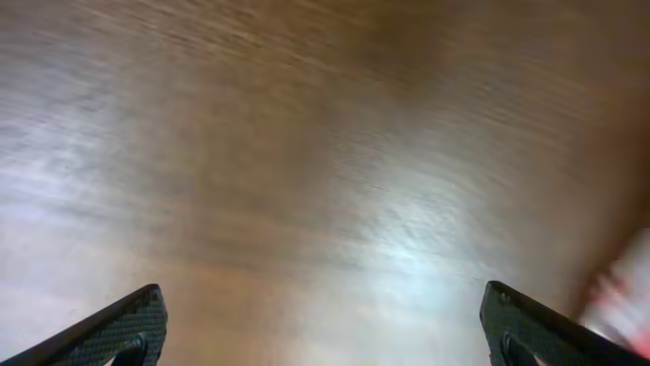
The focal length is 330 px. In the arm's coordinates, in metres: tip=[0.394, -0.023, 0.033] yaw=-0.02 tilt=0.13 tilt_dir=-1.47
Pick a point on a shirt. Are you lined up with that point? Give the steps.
Shirt: at (626, 300)
Going straight down, the gripper lands at: (323, 216)
Offset right in the image ≈ 0.149 m
Offset up in the image ≈ -0.053 m
Image right, in the arm's axes = (cos(yaw), sin(yaw)) = (cos(-0.02), sin(-0.02)) = (1.000, -0.020)
Image up, in the arm's axes = (-sin(yaw), cos(yaw)) = (0.020, 1.000)
Move = offset right × image right + offset up × image up = 0.149 × (1.000, -0.020) + (-0.053) × (0.020, 1.000) = (0.148, -0.056) m
Goal = tip + move = (0.394, -0.023) + (0.148, -0.056) = (0.542, -0.079) m
Length of the move = √(0.148² + (-0.056)²) = 0.158 m
Lined up (within 0.02 m)? 0.158 ≥ 0.02, so no
